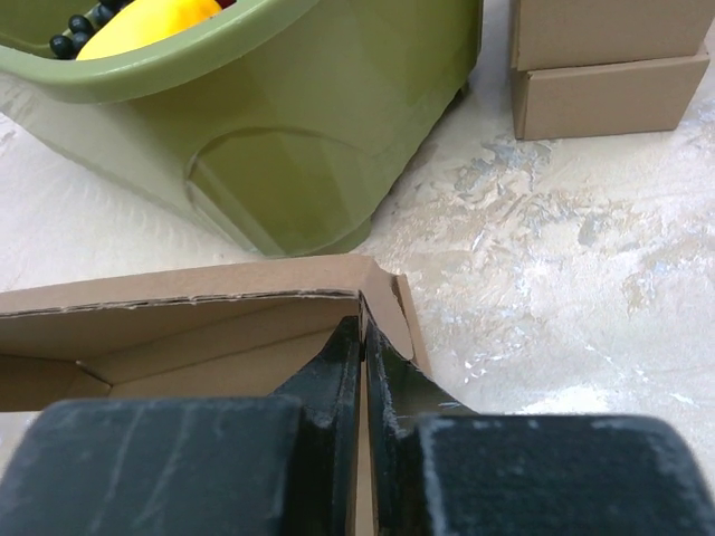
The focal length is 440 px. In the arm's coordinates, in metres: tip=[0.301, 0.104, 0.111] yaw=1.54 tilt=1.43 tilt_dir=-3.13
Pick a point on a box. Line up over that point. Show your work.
Box: at (556, 32)
Where the gripper would land: (362, 327)
Error right in the picture ≈ 0.099 m
Error up in the picture ≈ 0.166 m
Picture right, in the arm's axes = (cos(yaw), sin(yaw)) = (cos(1.54), sin(1.54)) = (0.031, 1.000)
Picture up, in the arm's axes = (-sin(yaw), cos(yaw)) = (-1.000, 0.031)
Move = error right × picture right + error up × picture up = 0.099 × (0.031, 1.000) + 0.166 × (-1.000, 0.031) = (-0.163, 0.104) m
Goal = tip + move = (0.301, 0.104) + (-0.163, 0.104) = (0.138, 0.208) m
Distance to move = √((-0.163)² + 0.104²) = 0.193 m
Lined up before the move (within 0.02 m)? 0.193 ≥ 0.02, so no
